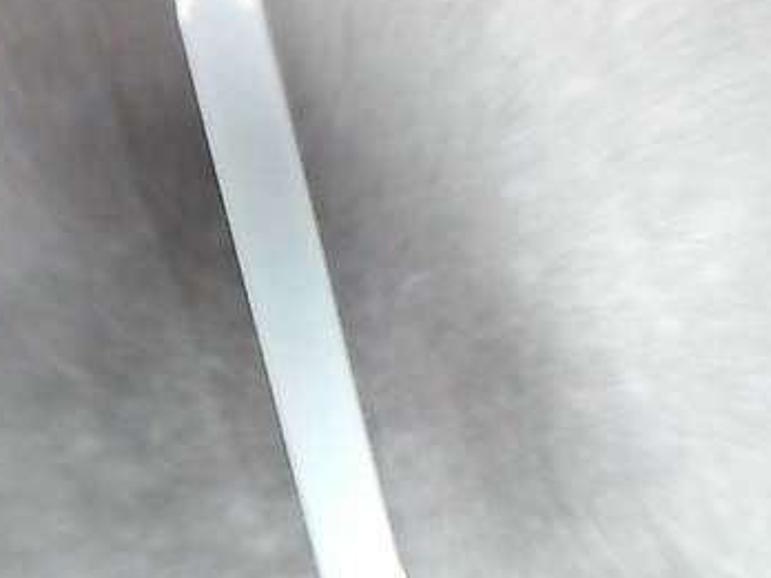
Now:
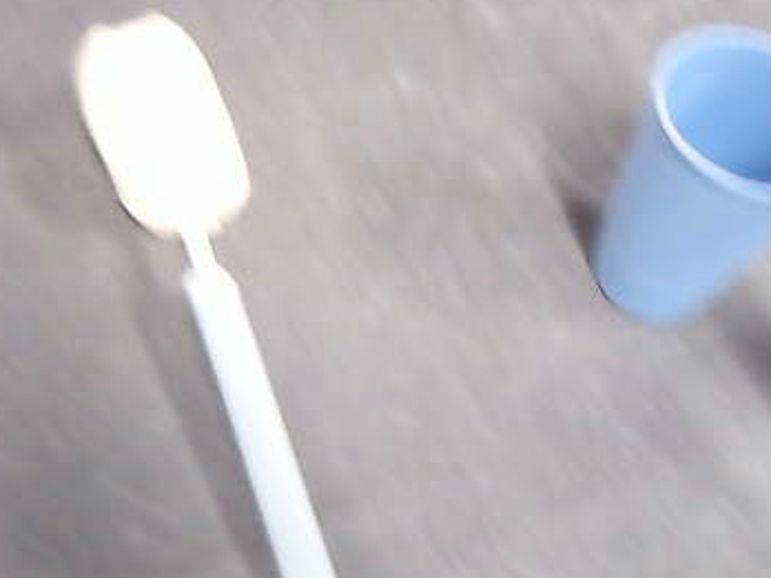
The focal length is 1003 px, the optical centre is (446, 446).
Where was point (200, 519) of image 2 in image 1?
[185, 422]
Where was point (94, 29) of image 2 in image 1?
out of view
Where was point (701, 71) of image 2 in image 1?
out of view
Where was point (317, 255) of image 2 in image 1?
out of view
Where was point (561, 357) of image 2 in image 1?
out of view
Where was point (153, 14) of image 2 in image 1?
out of view
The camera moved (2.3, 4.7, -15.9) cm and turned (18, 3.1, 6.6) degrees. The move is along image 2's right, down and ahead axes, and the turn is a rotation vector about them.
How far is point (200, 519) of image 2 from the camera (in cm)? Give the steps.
In image 1: (185, 422)
Lens distortion: small
With the camera's turn undone = (185, 422) rotated by (-18, -3.1, -6.6) degrees = (129, 784)
Shift in y = 784 - 519 = 265 px
Pixels from centre = 784 - 446 = 338 px
Depth = (focal length · move down - pixels from centre · move ahead) / shift = (1003 · 4.7 - 338 · (-15.9)) / 265 = (4714.1 - (-5374.2)) / 265 = 10088.3 / 265 = 38.1 cm
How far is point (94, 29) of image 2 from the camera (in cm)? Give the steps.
In image 1: out of view, so can't triangulate
Estimated depth ≈ 48.2 cm
